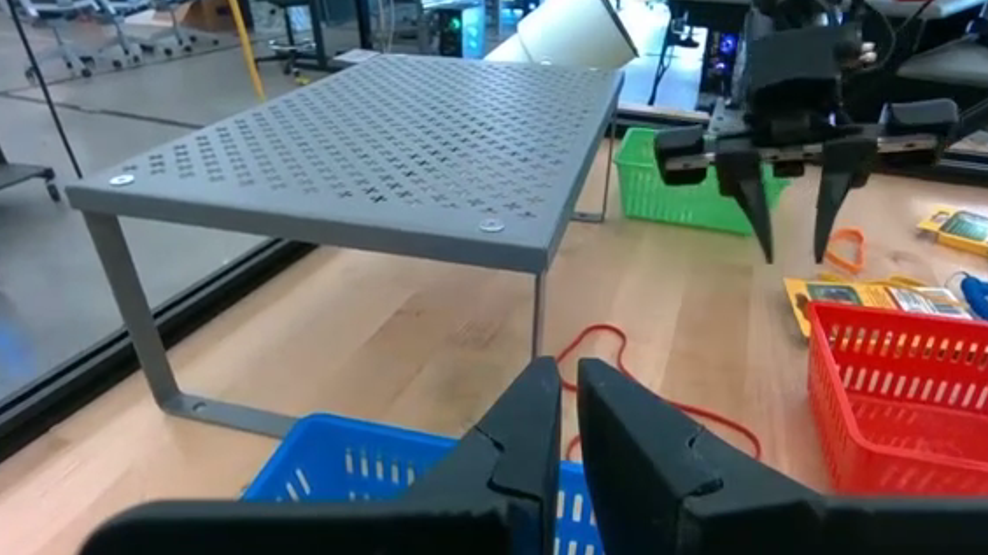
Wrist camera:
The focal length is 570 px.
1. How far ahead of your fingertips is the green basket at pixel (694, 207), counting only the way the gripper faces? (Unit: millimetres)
Roughly 407 mm.
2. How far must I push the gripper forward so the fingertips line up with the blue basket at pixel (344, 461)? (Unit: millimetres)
99 mm in the pointing direction.
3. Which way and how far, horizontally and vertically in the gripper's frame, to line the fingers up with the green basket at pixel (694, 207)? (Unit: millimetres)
Move the gripper 147 mm to the right and 60 mm down.
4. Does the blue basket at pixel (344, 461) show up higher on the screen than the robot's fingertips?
No.
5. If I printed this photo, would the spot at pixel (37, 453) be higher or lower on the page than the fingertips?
In the photo, the spot at pixel (37, 453) appears lower than the fingertips.
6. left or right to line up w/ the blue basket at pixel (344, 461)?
Pretty sure it's left.
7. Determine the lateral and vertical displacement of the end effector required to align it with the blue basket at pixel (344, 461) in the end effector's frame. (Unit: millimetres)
The sideways and vertical offset from the gripper's axis to the blue basket at pixel (344, 461) is 83 mm to the left and 98 mm down.
